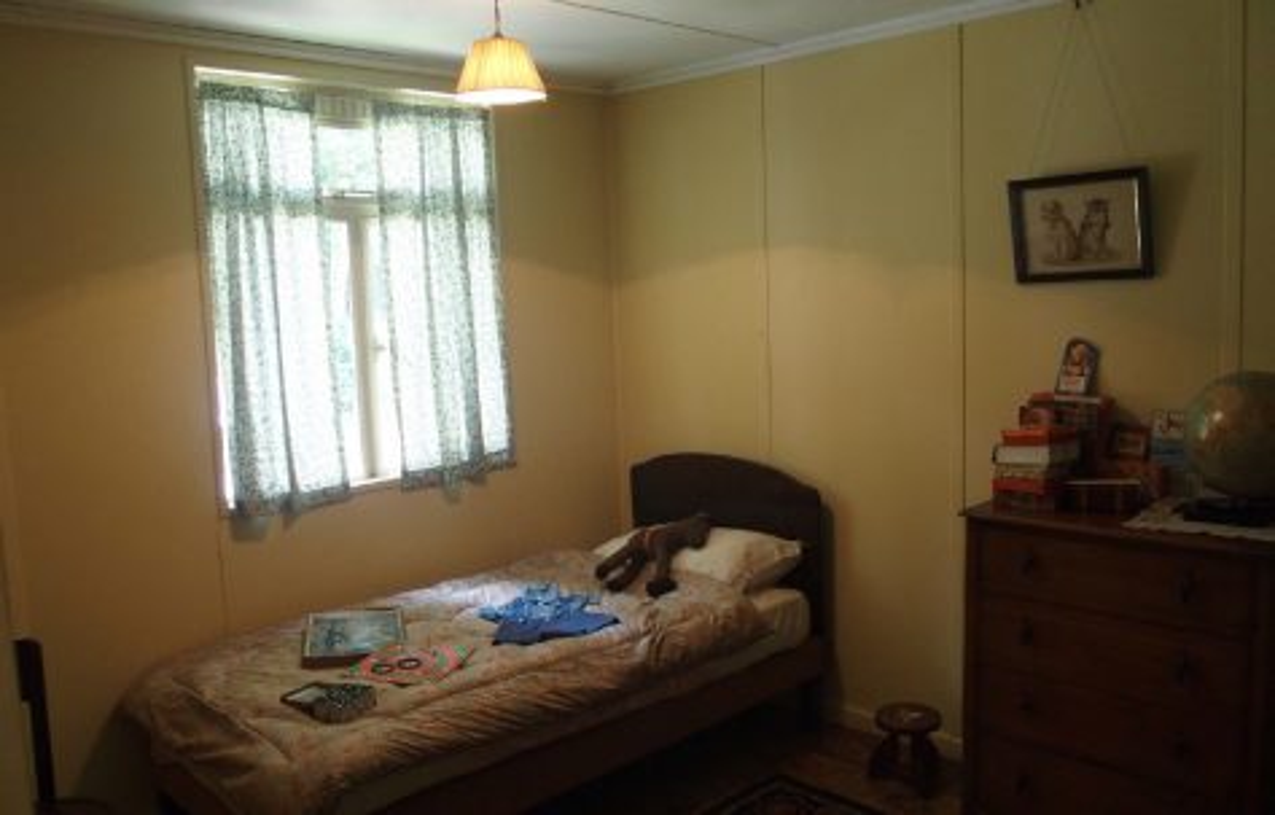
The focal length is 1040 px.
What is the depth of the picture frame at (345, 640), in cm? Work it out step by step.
Edge pixels: (301, 641), (404, 631)
True size ≈ 31.6 cm
Apparent size = √((404 − 301)² + (641 − 631)²) = 103 px
Distance from the camera = focal length × true size / apparent size = 1040 × 31.6 / 103 = 319.1 cm
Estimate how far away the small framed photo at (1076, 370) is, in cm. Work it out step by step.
Edge pixels: (1076, 336), (1076, 395)
True size ≈ 17.3 cm
Apparent size = 395 − 336 = 59 px
Distance from the camera = focal length × true size / apparent size = 1040 × 17.3 / 59 = 304.9 cm
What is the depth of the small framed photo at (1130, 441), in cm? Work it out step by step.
Edge pixels: (1110, 441), (1150, 441)
True size ≈ 11.7 cm
Apparent size = 1150 − 1110 = 40 px
Distance from the camera = focal length × true size / apparent size = 1040 × 11.7 / 40 = 304.2 cm
